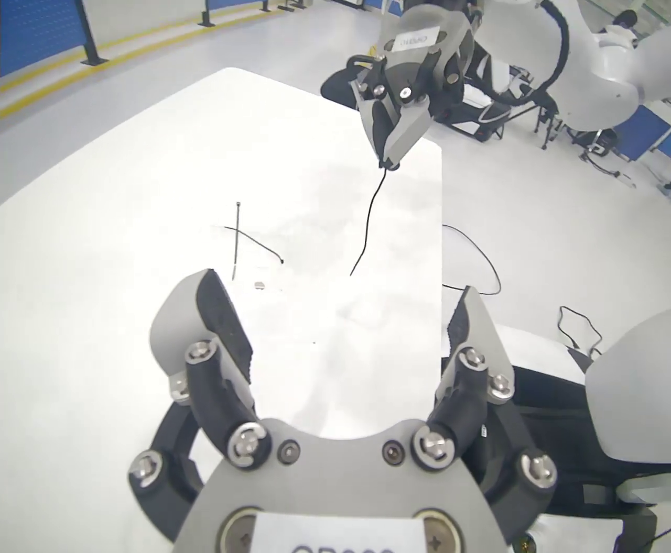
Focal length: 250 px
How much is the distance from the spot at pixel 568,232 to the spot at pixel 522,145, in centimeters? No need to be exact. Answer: Approx. 125cm.
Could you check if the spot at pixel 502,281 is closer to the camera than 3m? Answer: Yes.
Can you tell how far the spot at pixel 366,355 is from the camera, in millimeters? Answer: Approx. 293mm.
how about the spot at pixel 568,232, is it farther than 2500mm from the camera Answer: No.
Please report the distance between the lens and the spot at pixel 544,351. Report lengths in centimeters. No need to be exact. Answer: Approx. 67cm.
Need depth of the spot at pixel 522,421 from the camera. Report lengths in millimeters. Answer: Approx. 76mm.
